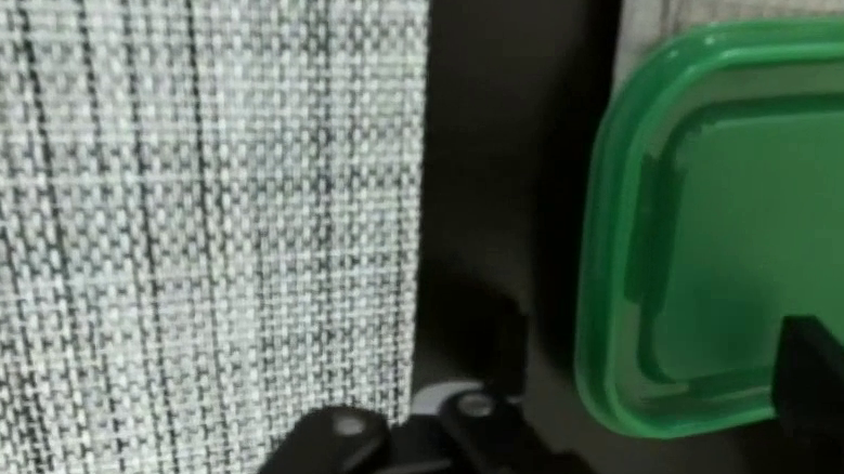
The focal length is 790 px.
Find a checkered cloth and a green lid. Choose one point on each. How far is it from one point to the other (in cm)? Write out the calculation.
Checkered cloth: at (119, 54), depth: about 11.5 cm
Green lid: at (789, 128), depth: about 15.1 cm
Gap across the image: about 10.9 cm
Depth gap = 15.1 - 11.5 = 3.6 cm
Total distance = sqrt(gap across the image^2 + depth gap^2) = sqrt(10.9^2 + 3.6^2) = 11.5 cm
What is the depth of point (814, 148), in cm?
15.5
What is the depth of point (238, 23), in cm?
11.9
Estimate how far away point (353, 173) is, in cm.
13.5
